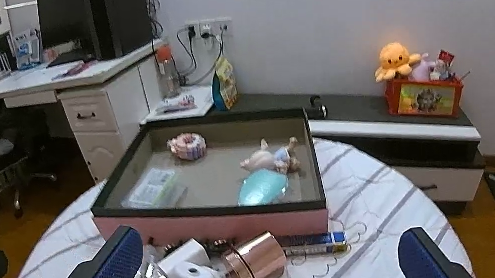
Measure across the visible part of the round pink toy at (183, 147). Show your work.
Real span: about 6.8 cm
Endpoints: (166, 147), (206, 147)
Span in the image = 206 - 166 = 40 px
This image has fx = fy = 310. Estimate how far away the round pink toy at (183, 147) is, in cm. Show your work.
Depth = focal length * real span / span in the image = 310 * 6.8 / 40 = 52.7 cm
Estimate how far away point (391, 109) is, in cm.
125.3
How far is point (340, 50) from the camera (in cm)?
135.5
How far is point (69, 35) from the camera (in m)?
1.388
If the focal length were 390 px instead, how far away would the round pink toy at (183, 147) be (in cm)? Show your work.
Depth = focal length * real span / span in the image = 390 * 6.8 / 40 = 66.3 cm
